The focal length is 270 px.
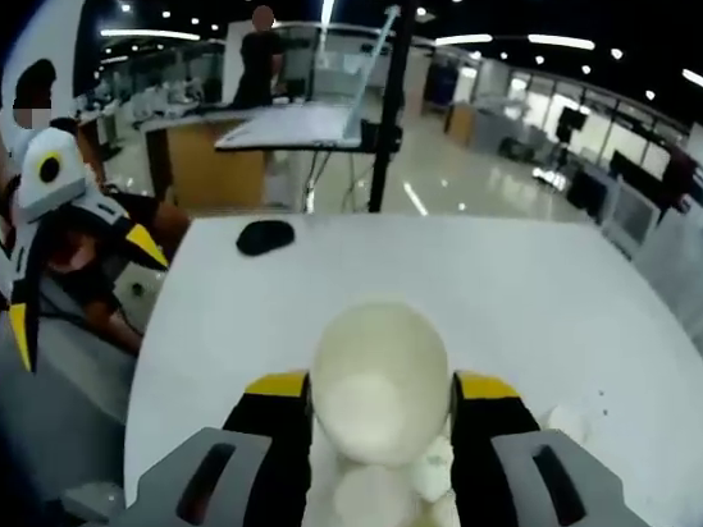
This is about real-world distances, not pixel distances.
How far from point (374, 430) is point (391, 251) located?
1.241 feet

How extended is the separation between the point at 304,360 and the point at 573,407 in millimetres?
352

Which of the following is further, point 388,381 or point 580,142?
point 580,142

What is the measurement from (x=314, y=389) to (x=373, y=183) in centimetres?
60.2

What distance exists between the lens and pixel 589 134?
9.665ft

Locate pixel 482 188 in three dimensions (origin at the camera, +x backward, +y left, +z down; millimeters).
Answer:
(-2985, -1595, -923)

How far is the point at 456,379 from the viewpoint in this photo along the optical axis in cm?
10.3

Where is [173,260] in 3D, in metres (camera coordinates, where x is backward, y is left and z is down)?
(-0.383, 0.298, -0.003)

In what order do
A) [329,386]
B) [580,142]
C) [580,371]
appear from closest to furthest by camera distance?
[329,386], [580,371], [580,142]

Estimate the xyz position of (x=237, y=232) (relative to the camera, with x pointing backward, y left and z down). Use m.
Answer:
(-0.454, 0.204, -0.054)

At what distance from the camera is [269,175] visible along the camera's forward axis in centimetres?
174.9

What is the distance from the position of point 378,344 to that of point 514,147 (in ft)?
17.295

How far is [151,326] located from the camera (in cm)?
28.2

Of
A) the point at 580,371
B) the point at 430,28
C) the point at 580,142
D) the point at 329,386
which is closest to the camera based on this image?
the point at 329,386

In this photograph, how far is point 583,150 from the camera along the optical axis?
315.2cm

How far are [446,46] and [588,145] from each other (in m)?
3.256

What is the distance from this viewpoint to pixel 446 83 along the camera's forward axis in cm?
421.7

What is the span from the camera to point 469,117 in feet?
13.084

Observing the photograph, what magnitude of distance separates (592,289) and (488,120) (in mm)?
4713

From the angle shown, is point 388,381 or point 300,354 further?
point 300,354

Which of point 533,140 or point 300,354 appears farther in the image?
point 533,140

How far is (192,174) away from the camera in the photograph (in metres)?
1.605

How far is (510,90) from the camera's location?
371.1 centimetres
